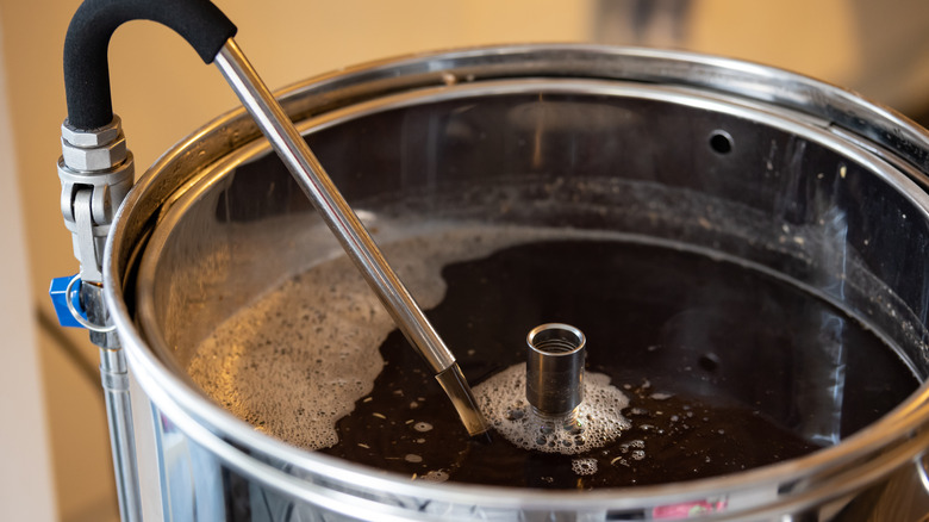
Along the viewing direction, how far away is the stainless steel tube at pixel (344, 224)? Approximately 57.8 centimeters
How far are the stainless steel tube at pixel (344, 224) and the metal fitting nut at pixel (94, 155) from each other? Approximately 9.9 centimeters
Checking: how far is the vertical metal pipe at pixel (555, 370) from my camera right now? Approximately 59.6 centimeters
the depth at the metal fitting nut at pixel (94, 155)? Approximately 57.9 centimeters
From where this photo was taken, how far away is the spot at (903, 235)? Approximately 64.9 centimeters
